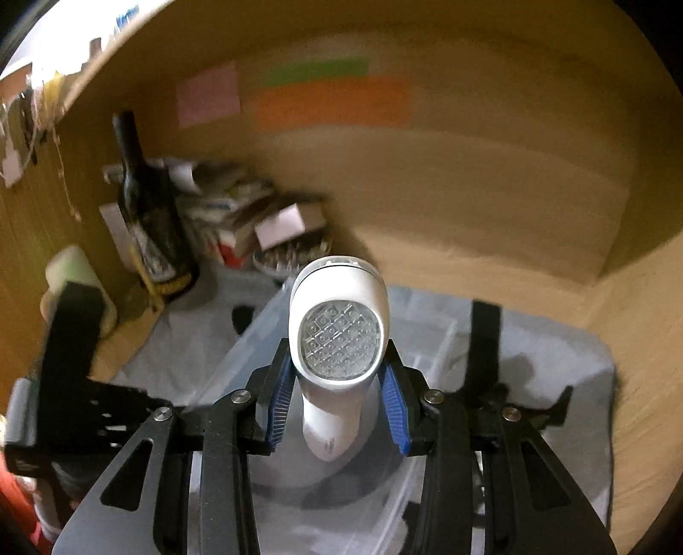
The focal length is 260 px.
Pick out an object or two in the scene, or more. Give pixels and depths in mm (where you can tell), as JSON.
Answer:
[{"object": "dark bottle", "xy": [144, 213], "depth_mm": 241}, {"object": "box", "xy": [265, 363]}]

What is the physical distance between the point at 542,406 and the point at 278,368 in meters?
0.27

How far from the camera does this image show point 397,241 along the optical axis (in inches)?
13.81

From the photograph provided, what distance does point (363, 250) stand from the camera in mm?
380

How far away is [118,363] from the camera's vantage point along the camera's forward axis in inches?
10.35

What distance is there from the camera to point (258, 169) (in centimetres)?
36.6

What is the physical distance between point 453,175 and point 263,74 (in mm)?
283

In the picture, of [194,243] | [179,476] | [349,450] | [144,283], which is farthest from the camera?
[144,283]

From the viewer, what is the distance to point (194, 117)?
13.48 inches

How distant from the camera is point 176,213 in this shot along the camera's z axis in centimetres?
28.1

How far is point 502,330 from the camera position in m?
0.26

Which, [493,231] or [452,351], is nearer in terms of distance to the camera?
[452,351]

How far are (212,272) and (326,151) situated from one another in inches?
8.91

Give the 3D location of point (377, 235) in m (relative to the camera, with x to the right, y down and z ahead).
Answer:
(0.060, -0.068, 0.358)

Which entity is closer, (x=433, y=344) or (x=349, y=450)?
(x=349, y=450)

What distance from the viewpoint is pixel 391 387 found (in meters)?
0.09

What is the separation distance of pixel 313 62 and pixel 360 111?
0.299 ft

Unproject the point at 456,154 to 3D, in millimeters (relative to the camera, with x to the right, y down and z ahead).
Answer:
(138, -148, 251)
